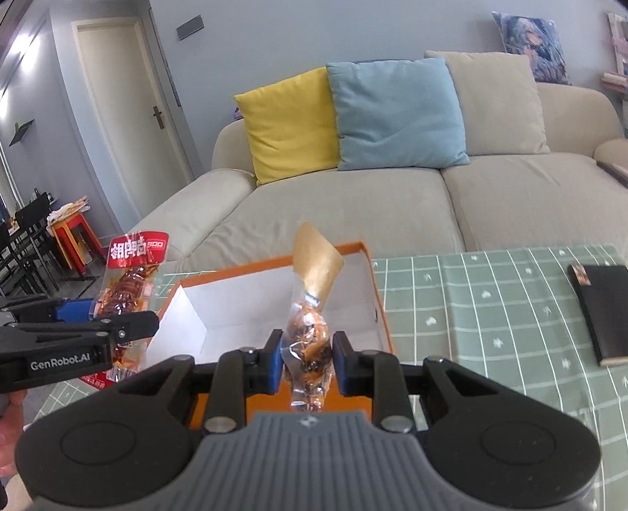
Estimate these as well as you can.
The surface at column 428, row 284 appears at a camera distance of 46cm.
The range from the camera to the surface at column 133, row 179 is 217cm.
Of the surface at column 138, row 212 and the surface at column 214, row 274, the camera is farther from the surface at column 138, row 212.
